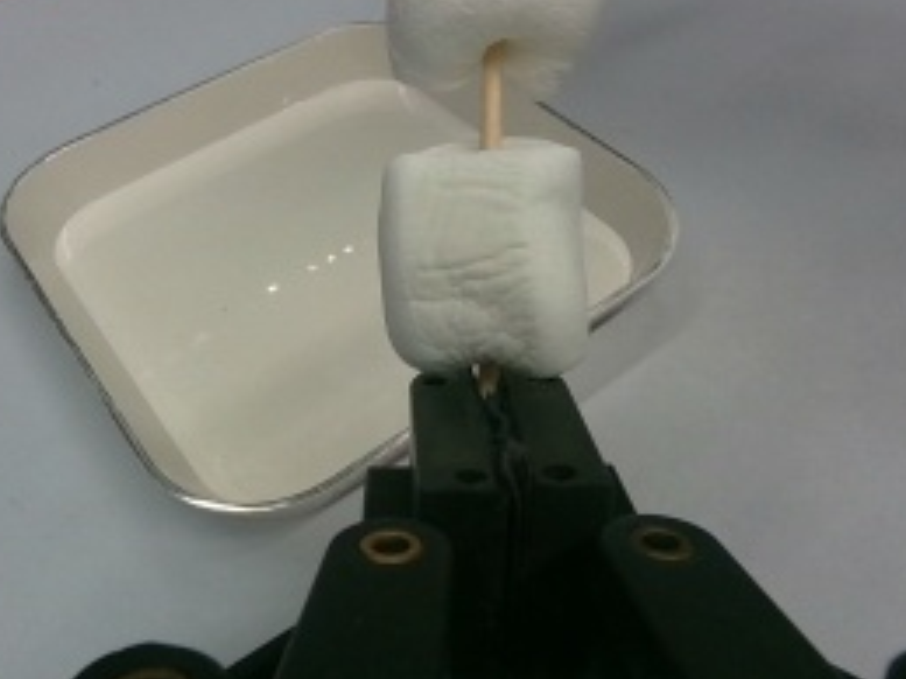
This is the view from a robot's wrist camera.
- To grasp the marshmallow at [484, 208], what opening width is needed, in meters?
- 0.026m
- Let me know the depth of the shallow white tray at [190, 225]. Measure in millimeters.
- 234mm
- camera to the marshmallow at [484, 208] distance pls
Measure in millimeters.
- 98mm
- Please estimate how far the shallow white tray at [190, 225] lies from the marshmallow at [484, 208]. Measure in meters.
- 0.159m
